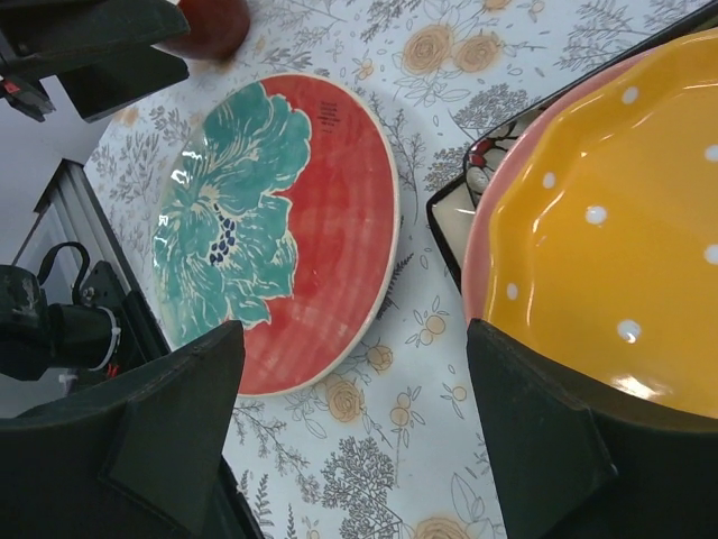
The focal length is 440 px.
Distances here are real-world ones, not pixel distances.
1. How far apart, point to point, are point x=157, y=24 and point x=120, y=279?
343 mm
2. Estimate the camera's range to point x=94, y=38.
202 mm
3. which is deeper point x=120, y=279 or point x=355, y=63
point x=120, y=279
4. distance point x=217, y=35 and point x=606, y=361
426 mm
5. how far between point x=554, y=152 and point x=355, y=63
217 mm
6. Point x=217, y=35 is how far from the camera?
415 mm
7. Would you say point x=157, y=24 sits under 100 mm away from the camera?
no
